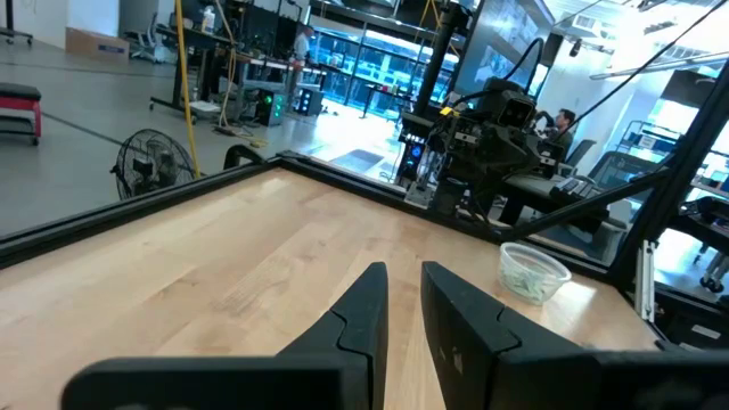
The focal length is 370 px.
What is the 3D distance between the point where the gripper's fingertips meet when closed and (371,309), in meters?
0.036

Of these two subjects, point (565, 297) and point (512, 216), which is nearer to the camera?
point (565, 297)

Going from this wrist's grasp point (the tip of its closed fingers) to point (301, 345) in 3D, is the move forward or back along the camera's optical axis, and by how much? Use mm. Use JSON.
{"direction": "back", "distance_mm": 48}

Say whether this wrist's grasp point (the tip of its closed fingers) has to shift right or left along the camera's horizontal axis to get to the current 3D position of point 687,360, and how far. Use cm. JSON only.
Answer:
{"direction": "right", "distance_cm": 2.0}

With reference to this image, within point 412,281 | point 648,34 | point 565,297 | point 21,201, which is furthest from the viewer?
point 648,34

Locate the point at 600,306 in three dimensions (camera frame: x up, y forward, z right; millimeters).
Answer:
(-163, 609, 389)

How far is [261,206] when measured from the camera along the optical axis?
0.590 m

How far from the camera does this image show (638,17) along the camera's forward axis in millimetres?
4138

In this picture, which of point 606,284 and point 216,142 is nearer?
point 606,284

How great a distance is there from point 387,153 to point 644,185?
396.7 cm

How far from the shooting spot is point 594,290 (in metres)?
0.666

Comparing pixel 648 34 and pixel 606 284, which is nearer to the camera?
pixel 606 284

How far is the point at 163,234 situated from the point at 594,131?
207.27 inches

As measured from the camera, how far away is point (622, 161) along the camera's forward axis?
7.067 feet

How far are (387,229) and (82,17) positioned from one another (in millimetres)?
6254

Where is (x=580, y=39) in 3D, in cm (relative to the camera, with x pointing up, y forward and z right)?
(209.9, 451.4, 263.2)

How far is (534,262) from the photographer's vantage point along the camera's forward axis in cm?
60.7

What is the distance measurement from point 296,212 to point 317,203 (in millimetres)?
73

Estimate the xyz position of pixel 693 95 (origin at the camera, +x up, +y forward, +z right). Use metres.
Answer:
(1.290, 4.129, 3.684)

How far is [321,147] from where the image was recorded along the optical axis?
403.8 centimetres

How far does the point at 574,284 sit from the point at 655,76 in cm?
496.7

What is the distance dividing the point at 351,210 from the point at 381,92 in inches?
170.68

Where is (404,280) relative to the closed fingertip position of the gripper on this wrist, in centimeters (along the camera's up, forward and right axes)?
(-7.8, 39.2, 4.1)

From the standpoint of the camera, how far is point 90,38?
16.141 ft

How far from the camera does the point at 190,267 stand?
1.299 feet

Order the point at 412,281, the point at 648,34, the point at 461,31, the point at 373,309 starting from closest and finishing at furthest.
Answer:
the point at 373,309
the point at 412,281
the point at 461,31
the point at 648,34

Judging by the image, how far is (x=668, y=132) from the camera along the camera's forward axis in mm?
4210
